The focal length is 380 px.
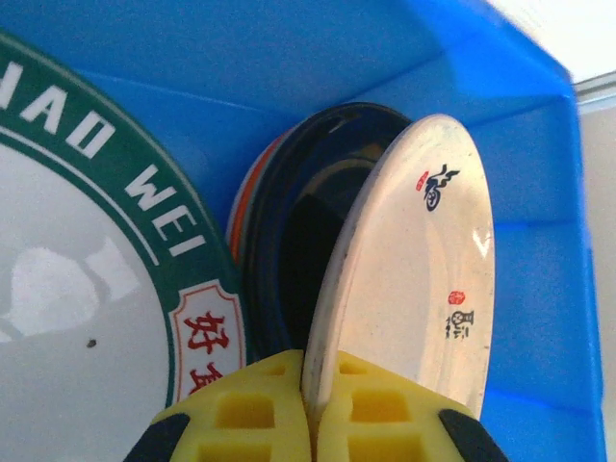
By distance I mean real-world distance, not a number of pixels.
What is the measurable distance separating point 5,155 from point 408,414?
4.18 inches

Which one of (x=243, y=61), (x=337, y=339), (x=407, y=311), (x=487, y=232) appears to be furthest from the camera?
(x=487, y=232)

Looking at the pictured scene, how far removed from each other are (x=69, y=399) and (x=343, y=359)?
7.4cm

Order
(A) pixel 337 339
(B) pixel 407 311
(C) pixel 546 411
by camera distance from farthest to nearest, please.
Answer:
(C) pixel 546 411, (B) pixel 407 311, (A) pixel 337 339

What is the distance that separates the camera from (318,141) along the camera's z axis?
0.143 meters

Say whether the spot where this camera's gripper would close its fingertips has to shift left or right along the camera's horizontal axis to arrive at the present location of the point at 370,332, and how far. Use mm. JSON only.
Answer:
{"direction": "right", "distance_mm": 20}

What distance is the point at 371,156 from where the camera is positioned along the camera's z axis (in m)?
0.171

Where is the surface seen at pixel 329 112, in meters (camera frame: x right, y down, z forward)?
(0.008, -0.047, 0.150)

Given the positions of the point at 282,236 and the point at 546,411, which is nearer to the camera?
the point at 282,236

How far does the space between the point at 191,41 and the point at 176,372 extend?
10.1 centimetres

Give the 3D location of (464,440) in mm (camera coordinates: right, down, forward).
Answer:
(23, 31, 55)

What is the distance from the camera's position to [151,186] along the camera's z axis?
0.361 ft

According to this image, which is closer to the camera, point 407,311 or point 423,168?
point 423,168

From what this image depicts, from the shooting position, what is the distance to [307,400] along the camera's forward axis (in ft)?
0.222

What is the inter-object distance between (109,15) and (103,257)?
64 millimetres

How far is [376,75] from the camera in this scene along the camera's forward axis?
0.147 metres

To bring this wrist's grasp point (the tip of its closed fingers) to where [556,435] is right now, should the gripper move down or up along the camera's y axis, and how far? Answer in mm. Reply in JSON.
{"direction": "down", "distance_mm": 70}

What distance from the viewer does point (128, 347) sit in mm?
109

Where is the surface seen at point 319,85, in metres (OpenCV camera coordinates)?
(0.004, -0.058, 0.150)

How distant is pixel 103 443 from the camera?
10.5cm

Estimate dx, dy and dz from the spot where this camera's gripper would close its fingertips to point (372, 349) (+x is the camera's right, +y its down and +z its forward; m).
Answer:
(0.021, 0.008, 0.042)

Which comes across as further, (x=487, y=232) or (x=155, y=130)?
(x=487, y=232)

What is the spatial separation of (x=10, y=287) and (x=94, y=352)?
2.7 centimetres

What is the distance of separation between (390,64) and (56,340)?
0.137 m

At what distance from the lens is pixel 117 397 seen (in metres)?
0.107

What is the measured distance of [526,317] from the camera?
0.663 ft

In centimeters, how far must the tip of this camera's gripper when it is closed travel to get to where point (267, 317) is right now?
3.4
